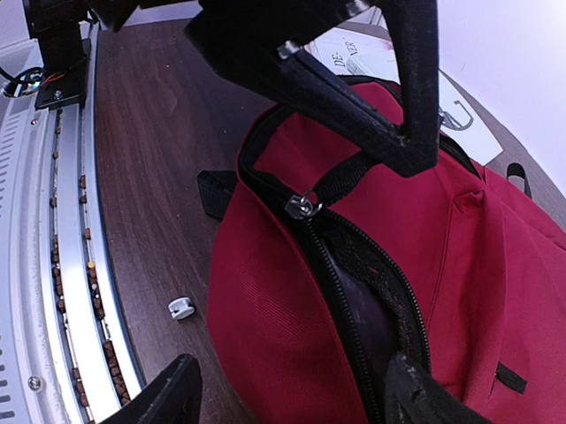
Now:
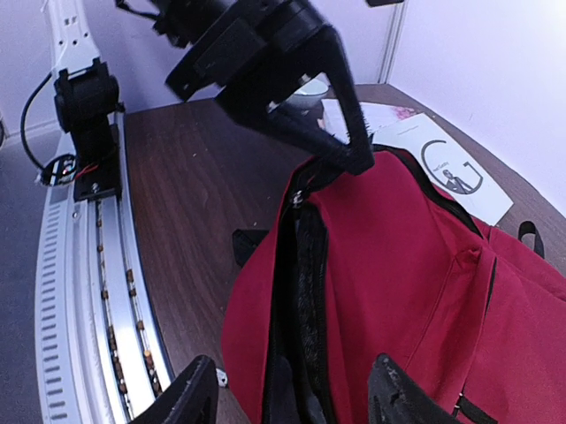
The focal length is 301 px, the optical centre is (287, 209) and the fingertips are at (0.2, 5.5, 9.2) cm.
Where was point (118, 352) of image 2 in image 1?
[60, 265]
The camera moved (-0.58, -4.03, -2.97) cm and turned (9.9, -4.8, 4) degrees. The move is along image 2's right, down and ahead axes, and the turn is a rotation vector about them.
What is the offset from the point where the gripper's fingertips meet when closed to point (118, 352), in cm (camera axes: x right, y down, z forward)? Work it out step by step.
Same point in image 1: (60, 265)
Lens distortion: too large to triangulate
Depth ≈ 21.4 cm
Right of the camera ≈ -14.8 cm
Down from the camera ≈ 12.6 cm
Offset = (right, down, depth) - fingertips = (-14.8, 12.6, 21.4) - (0.2, 5.5, 9.2) = (-15.0, 7.1, 12.2) cm
Between the fingers? no
